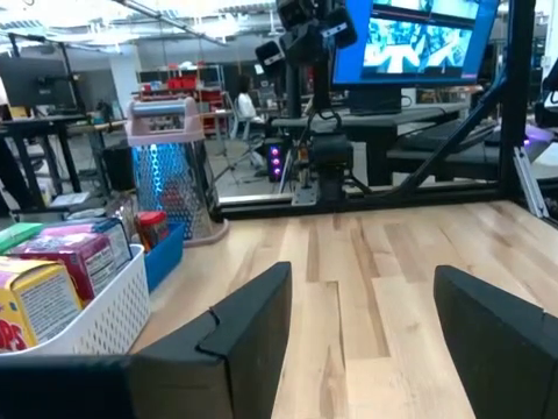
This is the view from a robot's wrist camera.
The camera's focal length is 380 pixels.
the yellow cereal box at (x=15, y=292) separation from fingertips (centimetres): 28.6
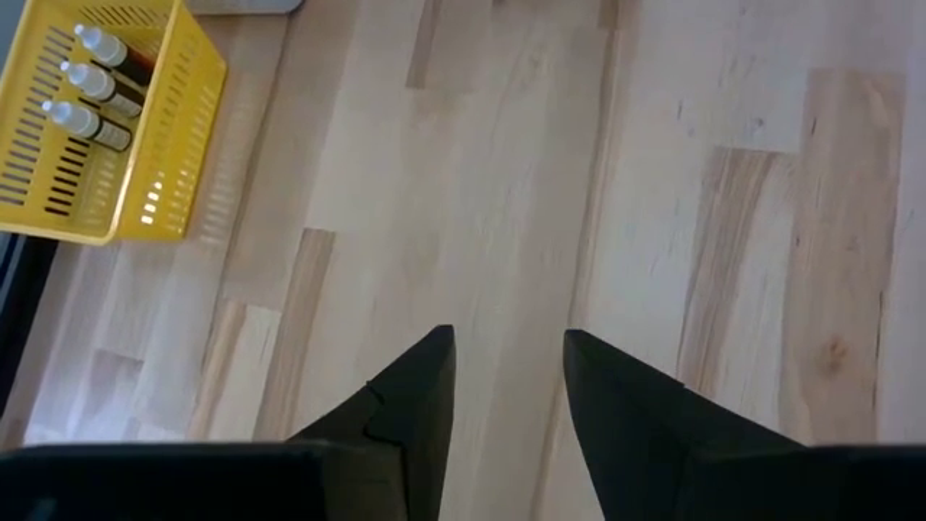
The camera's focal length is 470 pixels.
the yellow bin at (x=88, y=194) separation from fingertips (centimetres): 34.7
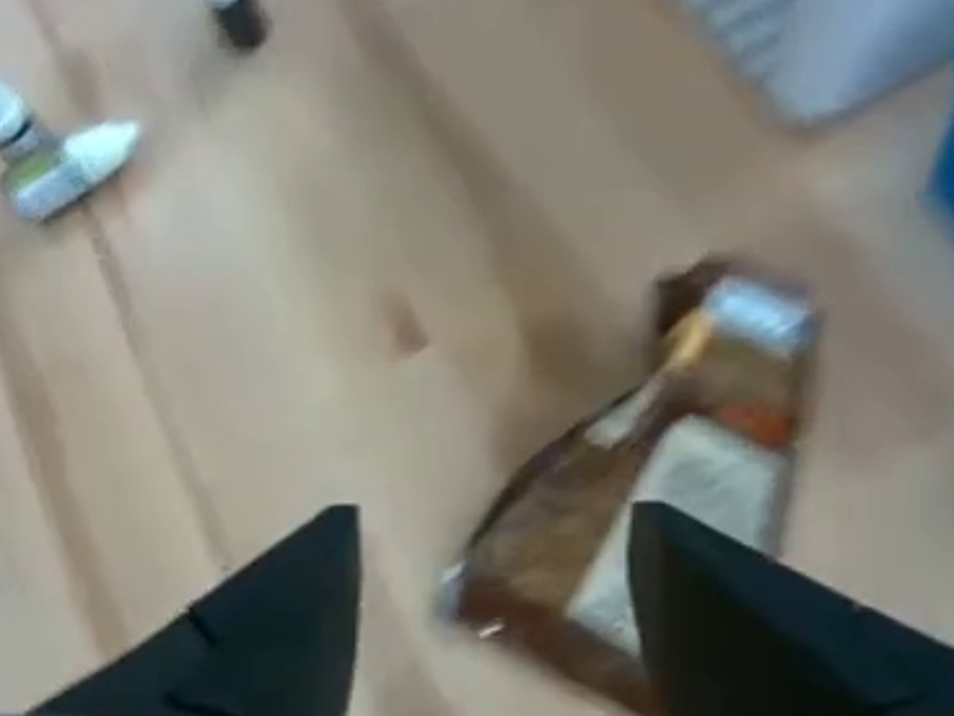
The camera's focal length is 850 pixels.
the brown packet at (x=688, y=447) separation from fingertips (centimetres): 12.2
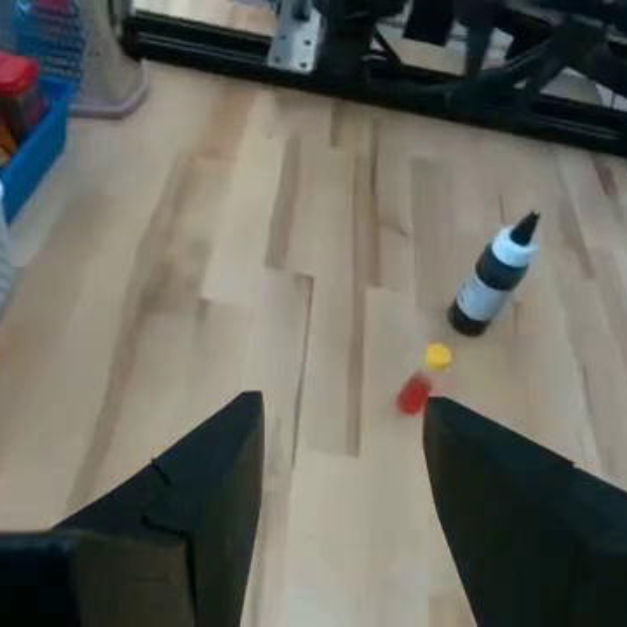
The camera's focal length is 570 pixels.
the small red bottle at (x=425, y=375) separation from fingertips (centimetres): 27.3
